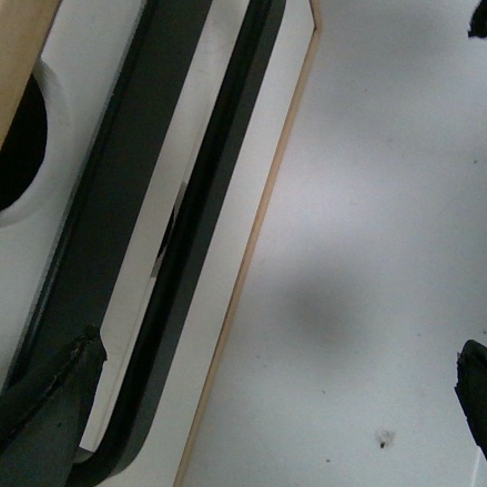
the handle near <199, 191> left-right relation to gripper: left
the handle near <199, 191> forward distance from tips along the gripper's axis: 3.7cm
